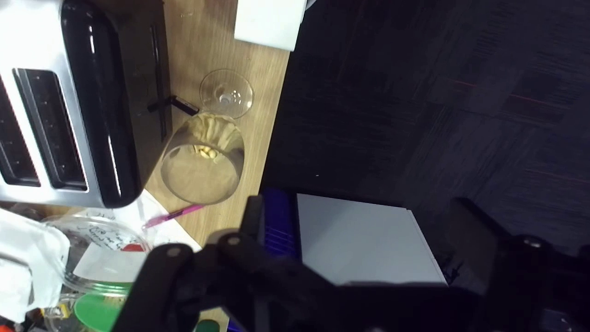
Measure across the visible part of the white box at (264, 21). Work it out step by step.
Actual size ≈ 7.7 cm
Endpoints: (236, 18), (299, 26)
Size in pixels = √((299 - 236)² + (26 - 18)²) = 64 px
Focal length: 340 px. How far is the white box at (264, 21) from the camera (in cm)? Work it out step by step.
Distance = focal length × actual size / size in pixels = 340 × 7.7 / 64 = 40.9 cm
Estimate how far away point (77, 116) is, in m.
0.324
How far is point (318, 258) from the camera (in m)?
1.286
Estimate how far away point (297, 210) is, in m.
1.536
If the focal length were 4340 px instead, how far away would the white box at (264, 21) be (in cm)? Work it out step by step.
Distance = focal length × actual size / size in pixels = 4340 × 7.7 / 64 = 522.2 cm
